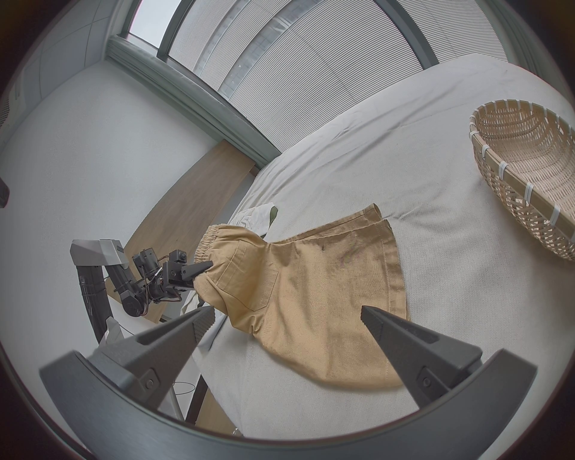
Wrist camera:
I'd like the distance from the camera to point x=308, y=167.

Depth: 607 mm.

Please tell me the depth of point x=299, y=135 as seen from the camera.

It's roughly 1175 mm from the lens.

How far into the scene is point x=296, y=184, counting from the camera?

That's 599 mm.

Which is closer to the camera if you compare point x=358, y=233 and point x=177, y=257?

I'd say point x=358, y=233.

